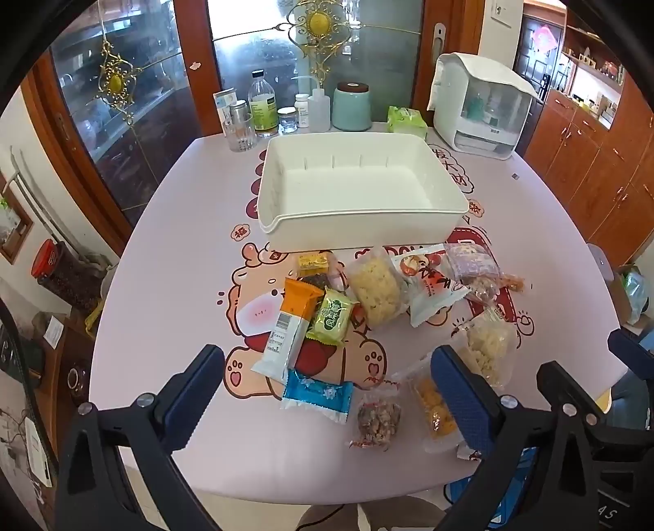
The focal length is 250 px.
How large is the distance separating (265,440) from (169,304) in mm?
251

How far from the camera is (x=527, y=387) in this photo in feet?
0.834

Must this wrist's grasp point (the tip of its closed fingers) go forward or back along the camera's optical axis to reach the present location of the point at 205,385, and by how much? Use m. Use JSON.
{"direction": "back", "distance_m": 0.046}

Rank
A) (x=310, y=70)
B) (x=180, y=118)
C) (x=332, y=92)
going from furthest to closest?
(x=180, y=118) > (x=332, y=92) > (x=310, y=70)

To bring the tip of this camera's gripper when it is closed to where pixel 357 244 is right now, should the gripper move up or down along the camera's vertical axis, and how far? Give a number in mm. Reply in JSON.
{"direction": "up", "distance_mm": 85}

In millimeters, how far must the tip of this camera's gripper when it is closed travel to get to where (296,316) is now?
171

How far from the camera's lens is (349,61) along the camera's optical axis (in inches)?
20.73

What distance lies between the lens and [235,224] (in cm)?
42.8

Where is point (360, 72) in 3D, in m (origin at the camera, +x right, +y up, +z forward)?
(0.104, 0.606, 0.557)

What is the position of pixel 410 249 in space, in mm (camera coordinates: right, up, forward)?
(139, 44, 390)

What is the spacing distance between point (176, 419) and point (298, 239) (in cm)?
31.1

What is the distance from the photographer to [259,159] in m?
0.551

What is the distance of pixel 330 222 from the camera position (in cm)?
33.0

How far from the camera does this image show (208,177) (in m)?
0.521

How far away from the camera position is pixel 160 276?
371mm

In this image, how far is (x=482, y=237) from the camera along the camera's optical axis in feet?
1.336

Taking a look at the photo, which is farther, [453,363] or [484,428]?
[453,363]

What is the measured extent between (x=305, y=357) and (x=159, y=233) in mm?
389

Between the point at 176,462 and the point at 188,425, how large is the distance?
28.1 centimetres

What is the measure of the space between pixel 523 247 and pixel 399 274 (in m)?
0.323

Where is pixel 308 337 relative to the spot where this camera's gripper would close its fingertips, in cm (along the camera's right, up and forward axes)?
(-2.0, -4.1, 17.5)

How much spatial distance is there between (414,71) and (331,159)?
0.468 m

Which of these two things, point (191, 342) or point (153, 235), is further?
point (153, 235)

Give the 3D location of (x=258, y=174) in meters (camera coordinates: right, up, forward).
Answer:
(-0.148, 0.226, 0.511)

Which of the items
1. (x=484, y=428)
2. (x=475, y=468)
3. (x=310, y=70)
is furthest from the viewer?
(x=310, y=70)

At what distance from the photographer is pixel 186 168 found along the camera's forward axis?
1.827ft

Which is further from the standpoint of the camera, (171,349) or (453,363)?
(171,349)
